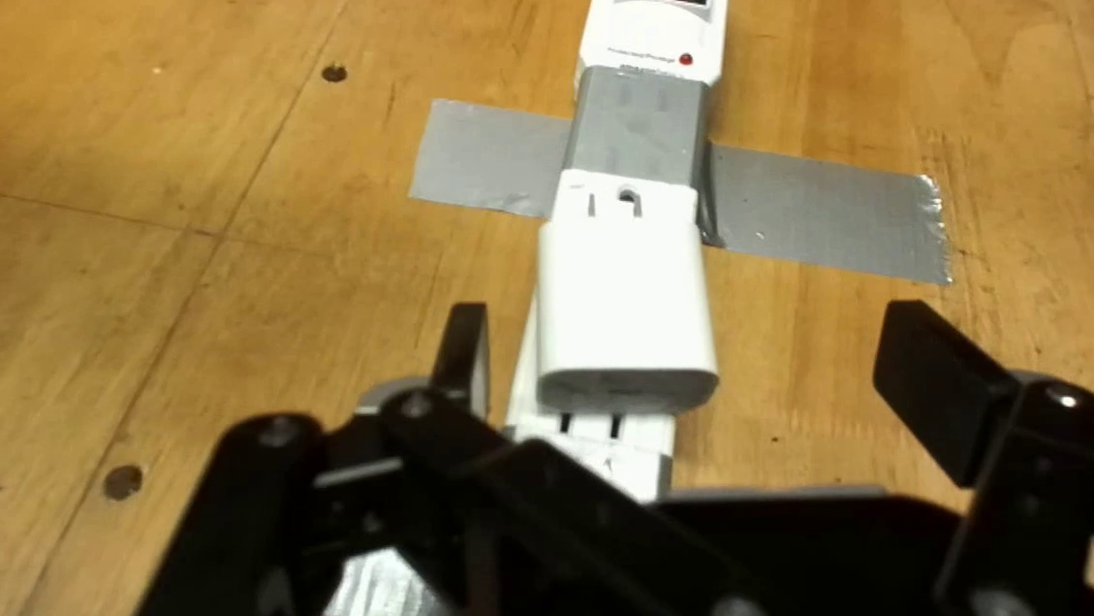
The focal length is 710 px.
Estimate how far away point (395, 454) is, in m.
0.105
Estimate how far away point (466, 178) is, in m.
0.252
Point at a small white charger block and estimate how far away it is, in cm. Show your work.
Location: (627, 348)
Edges: (537, 291), (705, 291)
Apparent size = 705 - 537 = 168 px
Physical size ≈ 4.3 cm
Distance from the camera = focal length * physical size / apparent size = 710 * 4.3 / 168 = 18.2 cm
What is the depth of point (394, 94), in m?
0.269
